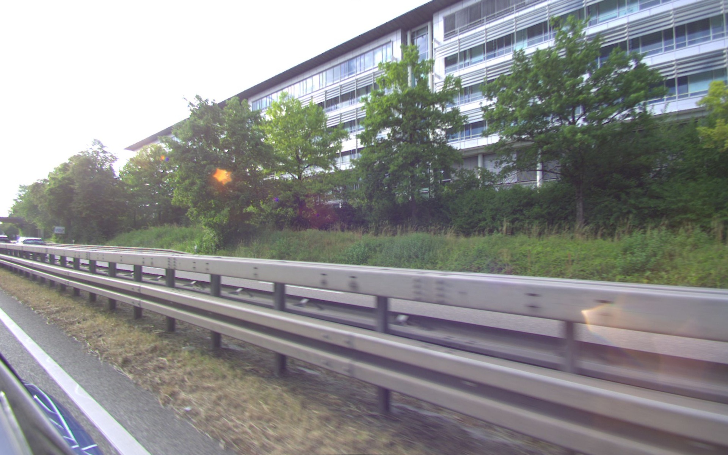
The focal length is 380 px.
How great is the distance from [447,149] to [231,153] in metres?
15.8

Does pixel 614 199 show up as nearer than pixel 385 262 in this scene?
No

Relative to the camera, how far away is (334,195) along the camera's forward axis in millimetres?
37845

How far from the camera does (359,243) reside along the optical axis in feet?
67.5

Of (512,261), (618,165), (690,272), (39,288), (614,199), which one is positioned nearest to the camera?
(39,288)

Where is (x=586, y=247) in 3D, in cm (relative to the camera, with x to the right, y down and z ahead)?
(866, 76, 1434)

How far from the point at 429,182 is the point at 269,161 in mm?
12373

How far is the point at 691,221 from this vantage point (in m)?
16.6

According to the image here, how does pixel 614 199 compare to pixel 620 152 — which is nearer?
pixel 620 152

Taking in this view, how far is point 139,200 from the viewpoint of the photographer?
53131mm

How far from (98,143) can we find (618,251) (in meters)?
60.9

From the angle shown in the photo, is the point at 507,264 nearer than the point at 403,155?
Yes

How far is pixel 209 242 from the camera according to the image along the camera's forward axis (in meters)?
31.0

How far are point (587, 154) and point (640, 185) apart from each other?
625cm

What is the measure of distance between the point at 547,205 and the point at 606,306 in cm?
1278

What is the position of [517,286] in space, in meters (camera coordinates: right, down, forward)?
(5.81, 2.12, 13.82)

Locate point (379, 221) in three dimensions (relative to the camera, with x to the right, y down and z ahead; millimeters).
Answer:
(1609, -369, 28445)

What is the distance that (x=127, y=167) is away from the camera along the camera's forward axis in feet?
183

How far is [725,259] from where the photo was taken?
1136 cm

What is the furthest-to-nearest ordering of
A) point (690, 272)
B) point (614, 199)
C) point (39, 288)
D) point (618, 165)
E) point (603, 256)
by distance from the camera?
point (618, 165)
point (614, 199)
point (603, 256)
point (690, 272)
point (39, 288)

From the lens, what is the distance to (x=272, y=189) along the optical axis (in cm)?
2873

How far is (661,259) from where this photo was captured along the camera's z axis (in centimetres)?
1179

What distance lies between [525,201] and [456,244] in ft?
20.3
